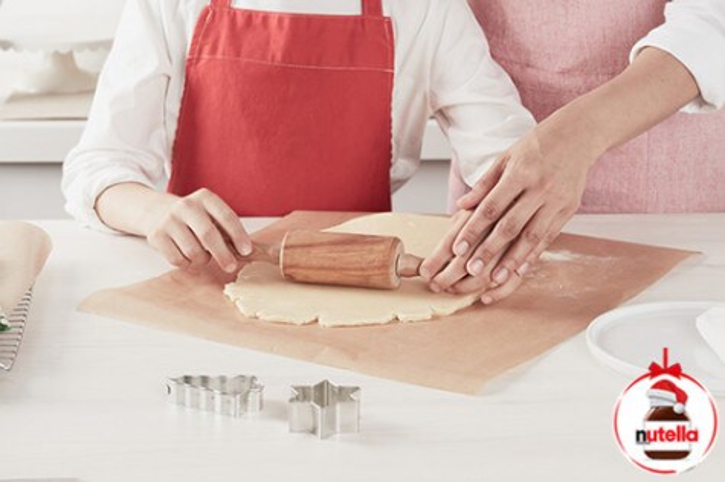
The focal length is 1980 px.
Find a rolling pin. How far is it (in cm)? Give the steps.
Position in the image: (341, 260)
Opposite edges: (243, 258), (418, 266)
Size in the image = √((418 − 243)² + (266 − 258)²) = 175 px
Actual size ≈ 16.1 cm
Distance = focal length × actual size ÷ size in the image = 1980 × 16.1 ÷ 175 = 182.2 cm
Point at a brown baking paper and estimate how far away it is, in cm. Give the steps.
Position in the image: (411, 345)
Opposite edges: (81, 308), (690, 253)
Size in the image = √((690 − 81)² + (308 − 253)²) = 611 px
Actual size ≈ 53.9 cm
Distance = focal length × actual size ÷ size in the image = 1980 × 53.9 ÷ 611 = 174.7 cm
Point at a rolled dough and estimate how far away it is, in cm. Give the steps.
Position in the image: (341, 299)
Opposite edges: (237, 305), (475, 293)
Size in the image = √((475 − 237)² + (305 − 293)²) = 238 px
Actual size ≈ 21.6 cm
Distance = focal length × actual size ÷ size in the image = 1980 × 21.6 ÷ 238 = 179.7 cm
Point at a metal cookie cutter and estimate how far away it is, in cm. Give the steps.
Position in the image: (217, 394)
Opposite edges: (168, 389), (261, 398)
Size in the image = √((261 − 168)² + (398 − 389)²) = 93 px
Actual size ≈ 7.4 cm
Distance = focal length × actual size ÷ size in the image = 1980 × 7.4 ÷ 93 = 157.5 cm
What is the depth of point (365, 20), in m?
2.186
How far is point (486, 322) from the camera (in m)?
1.747
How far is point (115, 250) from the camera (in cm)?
198.4
